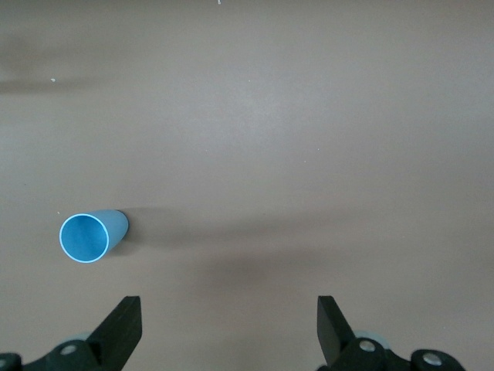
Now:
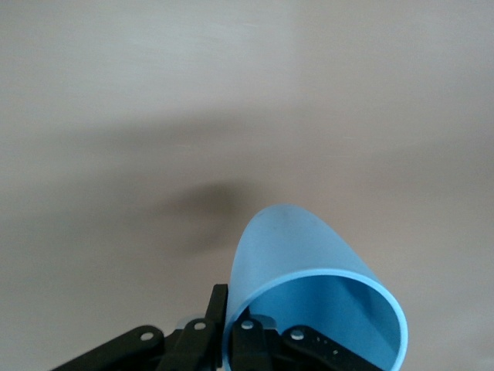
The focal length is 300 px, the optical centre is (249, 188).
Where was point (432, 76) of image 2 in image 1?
[380, 105]
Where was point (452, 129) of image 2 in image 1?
[405, 142]
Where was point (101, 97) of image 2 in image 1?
[166, 115]
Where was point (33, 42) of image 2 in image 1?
[138, 87]
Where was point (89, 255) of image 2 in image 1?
[147, 212]
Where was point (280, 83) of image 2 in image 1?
[270, 108]
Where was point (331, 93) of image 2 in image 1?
[305, 115]
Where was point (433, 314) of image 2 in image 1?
[420, 312]
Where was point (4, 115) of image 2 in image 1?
[118, 123]
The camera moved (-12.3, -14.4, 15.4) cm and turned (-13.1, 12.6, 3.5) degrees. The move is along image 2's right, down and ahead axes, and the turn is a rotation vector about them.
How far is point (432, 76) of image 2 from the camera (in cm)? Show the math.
In image 1: (380, 105)
Lens distortion: small
Without the rotation = (380, 105) rotated by (13.1, -12.6, -3.5) degrees = (308, 27)
Shift in x = 308 − 432 = -124 px
Pixels from centre = 308 − 249 = 59 px
Depth = (focal length × move right − pixels from centre × move ahead) / shift = (300 × (-12.3) − 59 × 15.4) / (-124) = (-3690 − 908.6) / (-124) = -4598.6 / (-124) = 37.1 cm
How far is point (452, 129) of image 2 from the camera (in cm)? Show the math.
In image 1: (405, 142)
Lens distortion: small
Without the rotation = (405, 142) rotated by (13.1, -12.6, -3.5) degrees = (331, 67)
Shift in x = 331 − 452 = -121 px
Pixels from centre = 331 − 249 = 82 px
Depth = (focal length × move right − pixels from centre × move ahead) / shift = (300 × (-12.3) − 82 × 15.4) / (-121) = (-3690 − 1262.8) / (-121) = -4952.8 / (-121) = 40.9 cm
